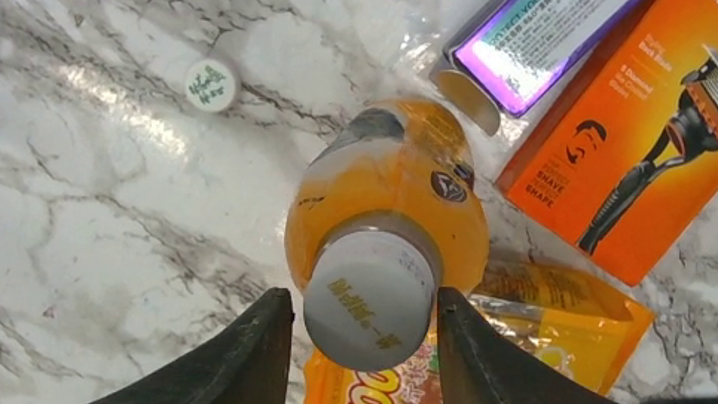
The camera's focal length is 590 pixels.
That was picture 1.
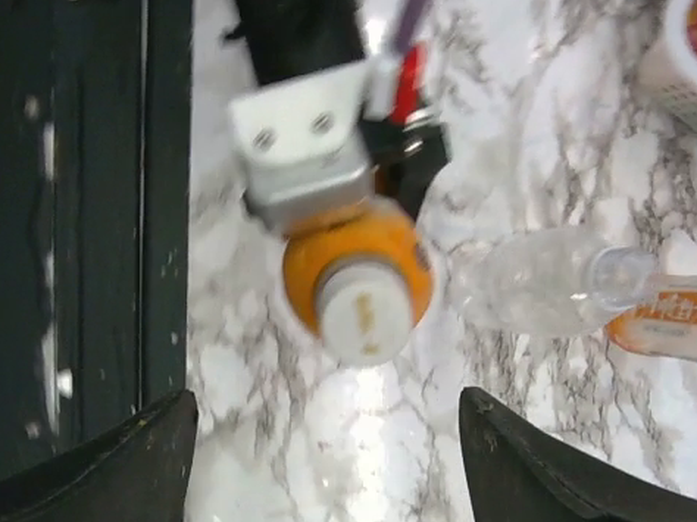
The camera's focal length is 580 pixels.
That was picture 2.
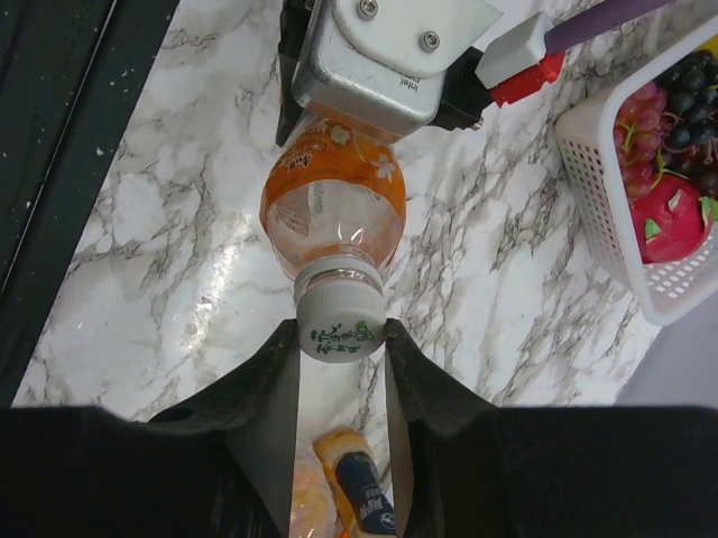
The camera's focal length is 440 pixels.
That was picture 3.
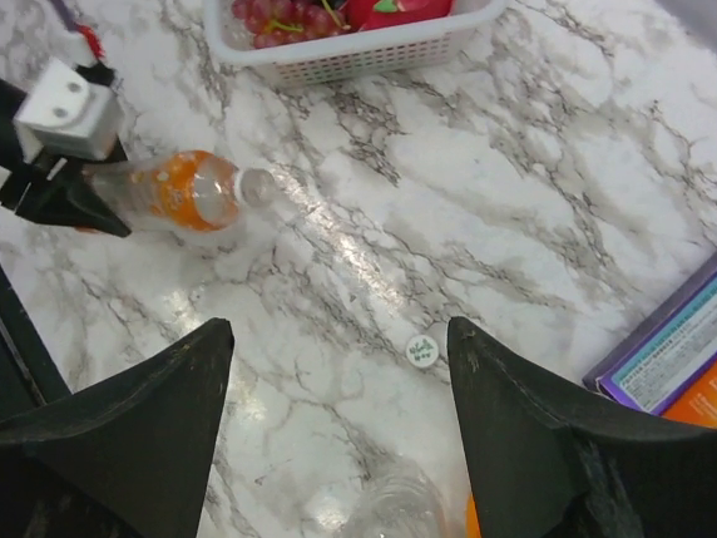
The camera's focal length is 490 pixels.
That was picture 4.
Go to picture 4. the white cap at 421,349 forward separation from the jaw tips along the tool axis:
141 mm
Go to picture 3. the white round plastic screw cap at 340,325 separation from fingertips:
11 mm
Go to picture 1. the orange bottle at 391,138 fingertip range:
62 mm
